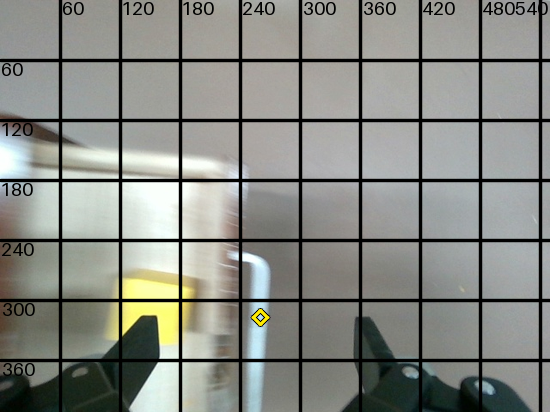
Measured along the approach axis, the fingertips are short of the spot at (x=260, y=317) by 0.283 m.
